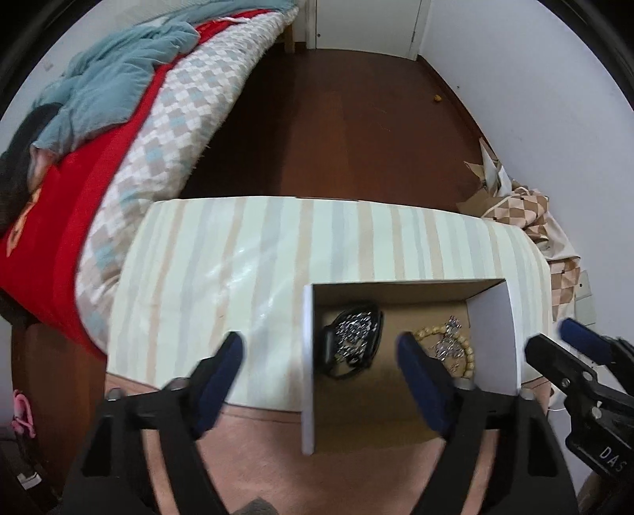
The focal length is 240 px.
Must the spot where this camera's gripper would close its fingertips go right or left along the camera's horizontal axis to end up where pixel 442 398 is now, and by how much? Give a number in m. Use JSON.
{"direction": "right", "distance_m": 0.040}

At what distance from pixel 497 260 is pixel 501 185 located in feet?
1.879

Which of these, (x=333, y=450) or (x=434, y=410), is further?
(x=333, y=450)

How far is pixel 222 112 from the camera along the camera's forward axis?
1.288 ft

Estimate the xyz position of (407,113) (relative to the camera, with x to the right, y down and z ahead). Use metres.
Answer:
(0.458, -0.805, 1.018)

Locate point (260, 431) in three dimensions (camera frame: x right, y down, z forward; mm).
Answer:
(-54, 149, 182)

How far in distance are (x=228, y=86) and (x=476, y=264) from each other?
58.1cm

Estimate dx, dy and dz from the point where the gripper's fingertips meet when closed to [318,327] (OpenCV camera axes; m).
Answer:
(0.000, 0.018, 0.082)

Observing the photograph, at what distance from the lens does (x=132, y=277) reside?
0.228 m

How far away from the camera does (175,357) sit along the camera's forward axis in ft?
0.659

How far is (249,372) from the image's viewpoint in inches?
7.92

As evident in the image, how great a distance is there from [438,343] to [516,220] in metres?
0.512

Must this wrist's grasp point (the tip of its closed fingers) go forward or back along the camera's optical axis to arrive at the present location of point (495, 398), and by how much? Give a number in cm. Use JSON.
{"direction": "back", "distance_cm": 7.3}

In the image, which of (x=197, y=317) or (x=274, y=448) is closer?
(x=274, y=448)

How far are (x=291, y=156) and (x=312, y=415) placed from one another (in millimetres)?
907

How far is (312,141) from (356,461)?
101.2 cm

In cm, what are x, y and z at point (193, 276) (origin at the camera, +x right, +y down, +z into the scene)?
(-13.3, 0.8, 23.2)

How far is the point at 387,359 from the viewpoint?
0.208 meters

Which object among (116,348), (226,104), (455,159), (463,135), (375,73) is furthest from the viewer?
(375,73)

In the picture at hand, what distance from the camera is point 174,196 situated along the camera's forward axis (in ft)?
1.061

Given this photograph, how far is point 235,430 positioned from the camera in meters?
0.180

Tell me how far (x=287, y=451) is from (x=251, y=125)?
115.4cm

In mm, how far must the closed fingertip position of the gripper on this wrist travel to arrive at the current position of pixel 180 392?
81

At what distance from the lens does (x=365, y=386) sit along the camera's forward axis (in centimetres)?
20.0

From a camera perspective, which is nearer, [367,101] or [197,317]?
[197,317]

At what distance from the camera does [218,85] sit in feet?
1.263

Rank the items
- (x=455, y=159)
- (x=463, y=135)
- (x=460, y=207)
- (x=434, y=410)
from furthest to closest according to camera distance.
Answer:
(x=463, y=135) → (x=455, y=159) → (x=460, y=207) → (x=434, y=410)
